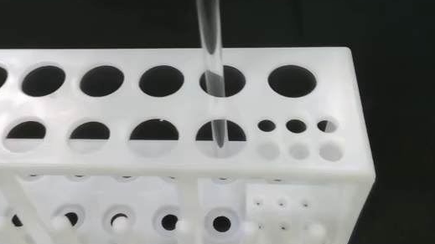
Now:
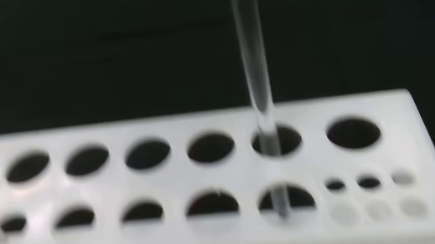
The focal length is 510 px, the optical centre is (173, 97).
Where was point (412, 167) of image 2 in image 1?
[337, 116]
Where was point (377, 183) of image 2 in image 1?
[303, 127]
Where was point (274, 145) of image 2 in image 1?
[219, 85]
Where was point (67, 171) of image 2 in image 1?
[23, 88]
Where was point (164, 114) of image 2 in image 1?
[126, 42]
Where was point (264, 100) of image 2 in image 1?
[214, 45]
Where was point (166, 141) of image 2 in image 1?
[121, 71]
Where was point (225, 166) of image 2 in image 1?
[172, 100]
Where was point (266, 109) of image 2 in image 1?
[215, 53]
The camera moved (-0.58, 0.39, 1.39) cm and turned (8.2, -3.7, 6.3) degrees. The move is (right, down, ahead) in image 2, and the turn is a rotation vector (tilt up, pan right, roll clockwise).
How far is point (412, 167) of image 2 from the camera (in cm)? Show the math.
Same point in image 1: (337, 116)
Lens distortion: small
Without the rotation = (337, 116) rotated by (-8.2, 3.7, -6.3) degrees = (382, 170)
Disparity in x = 382 - 412 = -30 px
Pixels from centre = 382 - 173 = 209 px
Depth = (focal length · move right - pixels from centre · move ahead) / disparity = (510 · (-0.58) - 209 · 1.39) / (-30) = (-295.8 - 290.51) / (-30) = -586.31 / (-30) = 19.5 cm
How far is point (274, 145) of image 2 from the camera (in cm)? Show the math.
Same point in image 1: (219, 85)
Lens distortion: small
Without the rotation = (219, 85) rotated by (-8.2, 3.7, -6.3) degrees = (255, 151)
Disparity in x = 255 - 274 = -19 px
Pixels from centre = 255 - 173 = 82 px
Depth = (focal length · move right - pixels from centre · move ahead) / disparity = (510 · (-0.58) - 82 · 1.39) / (-19) = (-295.8 - 113.98) / (-19) = -409.78 / (-19) = 21.6 cm
